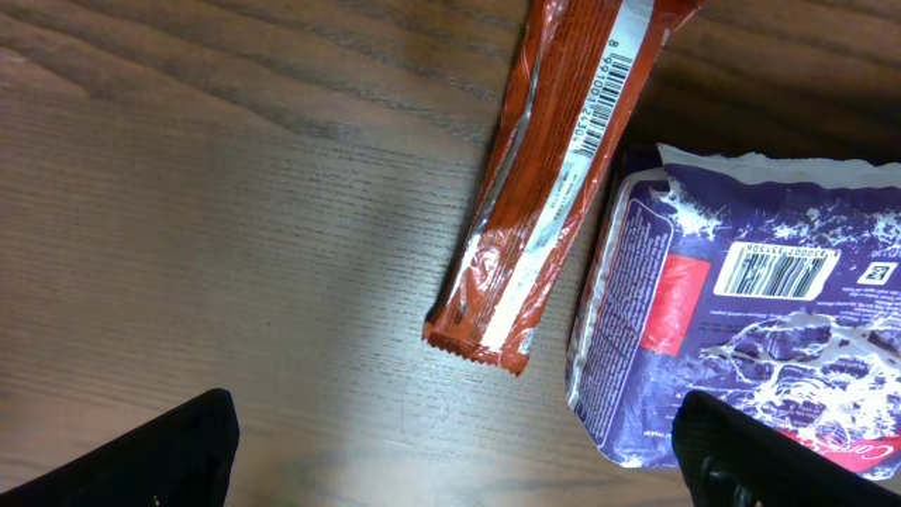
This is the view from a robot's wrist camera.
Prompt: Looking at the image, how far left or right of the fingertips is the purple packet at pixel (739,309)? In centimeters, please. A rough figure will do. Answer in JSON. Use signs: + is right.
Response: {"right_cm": 9}

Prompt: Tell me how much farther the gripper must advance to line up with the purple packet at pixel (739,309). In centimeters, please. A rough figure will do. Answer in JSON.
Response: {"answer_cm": 5}

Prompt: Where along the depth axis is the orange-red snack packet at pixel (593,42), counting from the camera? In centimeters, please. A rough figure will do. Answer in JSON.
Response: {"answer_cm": 14}

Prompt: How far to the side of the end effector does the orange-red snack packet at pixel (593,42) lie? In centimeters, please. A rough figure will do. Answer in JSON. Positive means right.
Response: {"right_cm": 4}

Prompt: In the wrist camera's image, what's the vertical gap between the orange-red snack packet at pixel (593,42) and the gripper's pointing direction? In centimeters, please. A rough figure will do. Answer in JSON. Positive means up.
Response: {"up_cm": 7}

